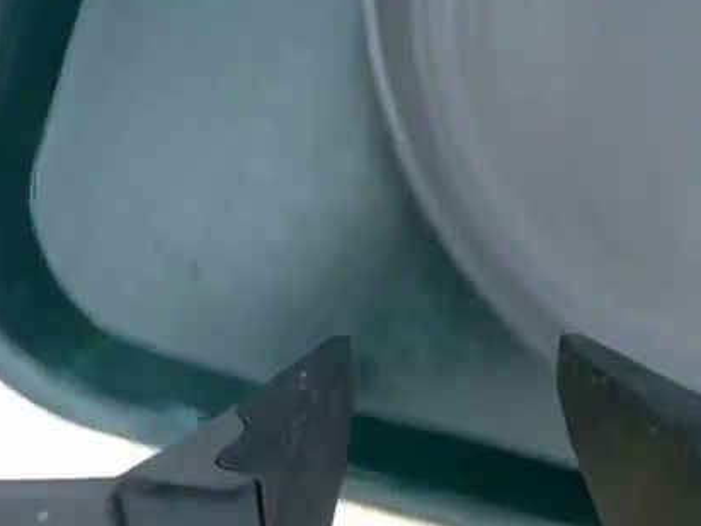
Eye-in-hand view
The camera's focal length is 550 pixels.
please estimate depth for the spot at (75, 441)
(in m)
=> 0.165 metres
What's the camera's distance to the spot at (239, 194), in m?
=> 0.157 metres
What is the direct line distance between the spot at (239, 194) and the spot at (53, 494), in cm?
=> 12.4 centimetres
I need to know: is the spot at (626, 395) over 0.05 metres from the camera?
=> Yes
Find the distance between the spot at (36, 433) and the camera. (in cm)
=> 16.5 centimetres
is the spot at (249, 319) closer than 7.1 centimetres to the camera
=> No
